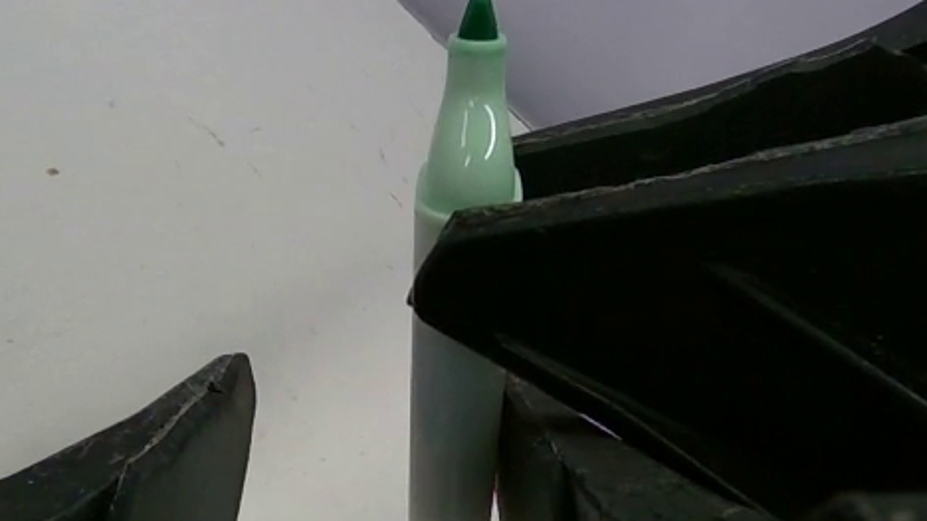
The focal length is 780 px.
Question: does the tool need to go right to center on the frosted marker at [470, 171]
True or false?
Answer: True.

